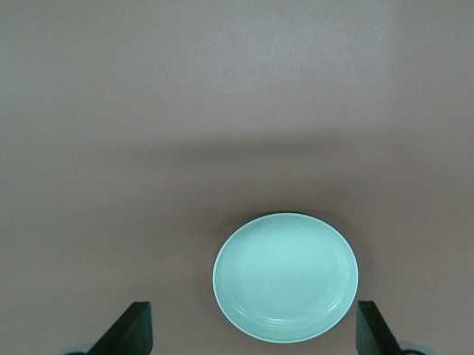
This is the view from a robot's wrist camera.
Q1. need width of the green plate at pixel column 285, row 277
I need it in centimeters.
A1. 19.6 cm.

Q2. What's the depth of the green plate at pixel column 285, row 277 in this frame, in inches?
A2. 19.4 in.

